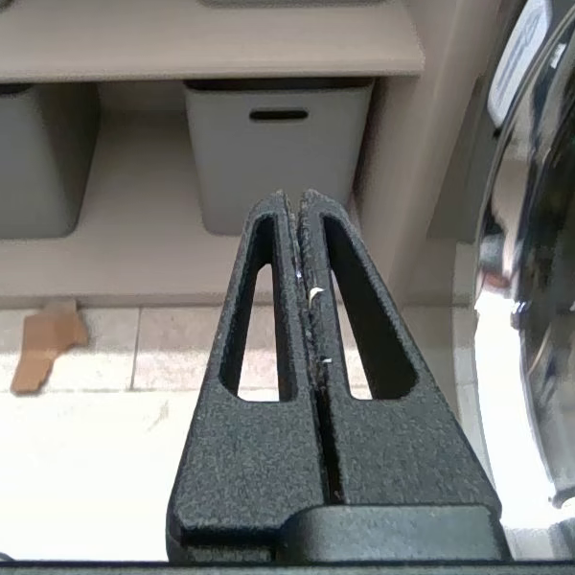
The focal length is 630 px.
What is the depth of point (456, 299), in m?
0.55
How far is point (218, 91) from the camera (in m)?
0.81
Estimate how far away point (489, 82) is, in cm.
51.5
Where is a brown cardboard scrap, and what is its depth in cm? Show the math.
Position in the image: (56, 332)
Endpoints: (15, 370), (77, 310)
Apparent size = √((77 - 15)² + (370 - 310)²) = 86 px
Real size ≈ 12.4 cm
Depth = focal length × real size / apparent size = 630 × 12.4 / 86 = 90.8 cm
